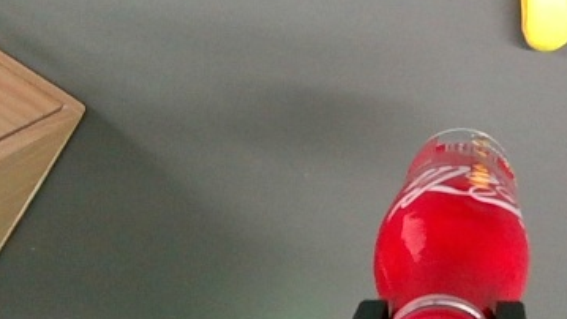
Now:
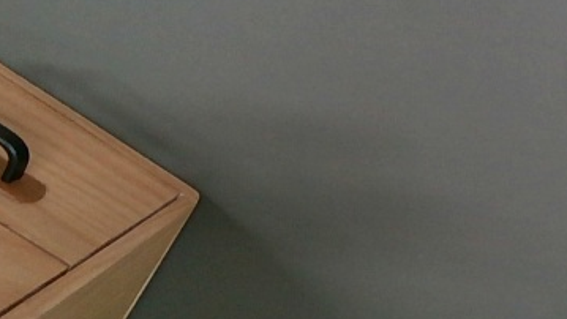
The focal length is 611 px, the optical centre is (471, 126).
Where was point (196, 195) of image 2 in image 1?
[82, 108]
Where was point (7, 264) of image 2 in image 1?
out of view
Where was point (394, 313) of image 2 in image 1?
[281, 228]
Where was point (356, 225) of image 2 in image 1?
[242, 143]
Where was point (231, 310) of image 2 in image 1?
[123, 220]
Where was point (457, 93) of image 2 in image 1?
[339, 20]
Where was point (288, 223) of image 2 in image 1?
[175, 139]
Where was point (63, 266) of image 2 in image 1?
out of view
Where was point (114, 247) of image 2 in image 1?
out of view
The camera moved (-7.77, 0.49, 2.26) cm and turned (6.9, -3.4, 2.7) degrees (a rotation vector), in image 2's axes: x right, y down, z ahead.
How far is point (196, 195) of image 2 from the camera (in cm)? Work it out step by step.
Same point in image 1: (82, 108)
Lens distortion: too large to triangulate
Depth ≈ 57.9 cm
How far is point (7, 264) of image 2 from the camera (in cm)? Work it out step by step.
Same point in image 1: out of view, so can't triangulate
Depth ≈ 39.6 cm
